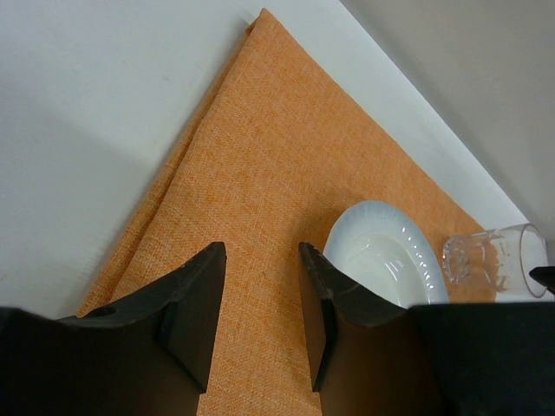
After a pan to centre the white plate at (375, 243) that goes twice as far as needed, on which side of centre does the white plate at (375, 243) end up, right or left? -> left
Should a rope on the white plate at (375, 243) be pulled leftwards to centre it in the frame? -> yes
